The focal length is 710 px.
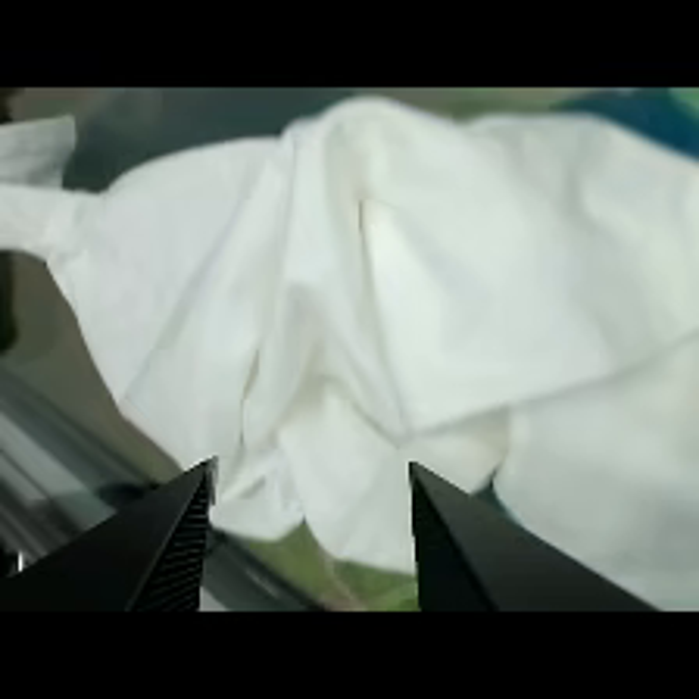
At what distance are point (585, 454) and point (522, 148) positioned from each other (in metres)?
0.137

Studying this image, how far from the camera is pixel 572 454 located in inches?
12.19

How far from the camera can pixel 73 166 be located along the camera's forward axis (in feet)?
2.031

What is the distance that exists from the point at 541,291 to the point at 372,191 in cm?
8.9

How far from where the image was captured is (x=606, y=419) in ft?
0.982

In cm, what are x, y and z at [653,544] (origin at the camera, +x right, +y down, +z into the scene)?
(14.3, 6.4, 29.2)

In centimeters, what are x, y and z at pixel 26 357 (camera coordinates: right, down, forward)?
(-27.3, -3.1, 70.8)

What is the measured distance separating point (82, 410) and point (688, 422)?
497 millimetres

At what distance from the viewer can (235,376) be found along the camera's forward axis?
364mm

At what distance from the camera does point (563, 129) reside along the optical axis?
0.311m

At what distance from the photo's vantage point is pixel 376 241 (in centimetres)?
32.7

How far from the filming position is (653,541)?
292mm

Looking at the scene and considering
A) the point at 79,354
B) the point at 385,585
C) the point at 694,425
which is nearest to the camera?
the point at 694,425

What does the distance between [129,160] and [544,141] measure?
1.140ft

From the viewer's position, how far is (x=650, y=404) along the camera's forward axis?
0.944 ft

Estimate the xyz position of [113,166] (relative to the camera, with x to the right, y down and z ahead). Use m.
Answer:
(-0.151, -0.177, 0.572)

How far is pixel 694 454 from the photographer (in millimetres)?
279

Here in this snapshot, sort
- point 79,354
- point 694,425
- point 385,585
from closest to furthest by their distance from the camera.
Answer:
point 694,425, point 385,585, point 79,354

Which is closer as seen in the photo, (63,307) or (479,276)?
(479,276)

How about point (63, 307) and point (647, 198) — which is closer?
point (647, 198)

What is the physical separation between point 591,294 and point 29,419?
56.7 cm

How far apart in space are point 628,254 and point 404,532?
16.5 centimetres
